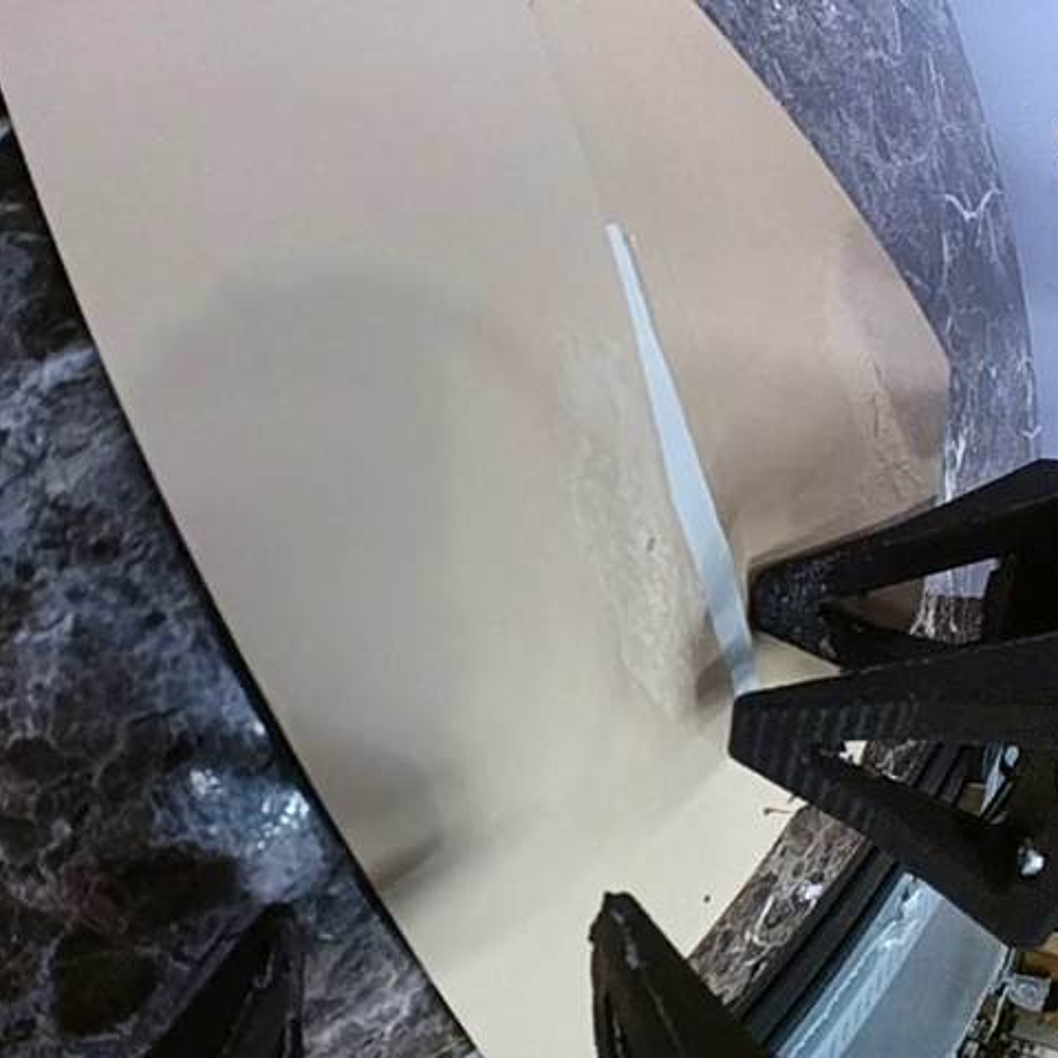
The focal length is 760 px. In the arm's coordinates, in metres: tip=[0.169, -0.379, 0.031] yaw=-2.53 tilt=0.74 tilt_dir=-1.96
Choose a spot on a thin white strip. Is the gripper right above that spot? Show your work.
Thin white strip: at (688, 490)
Going straight down, the gripper lands at: (381, 886)
Gap right in the picture ≈ 0.071 m
Gap up in the picture ≈ 0.059 m
Picture right, in the arm's axes = (cos(yaw), sin(yaw)) = (cos(-2.53), sin(-2.53)) = (-0.819, -0.574)
Picture up, in the arm's axes = (-sin(yaw), cos(yaw)) = (0.574, -0.819)
Move = gap right × picture right + gap up × picture up = 0.071 × (-0.819, -0.574) + 0.059 × (0.574, -0.819) = (-0.024, -0.089) m
New position = tip + move = (0.169, -0.379) + (-0.024, -0.089) = (0.145, -0.468) m
Distance to move = √((-0.024)² + (-0.089)²) = 0.092 m
Lined up (within 0.02 m)? 0.092 ≥ 0.02, so no
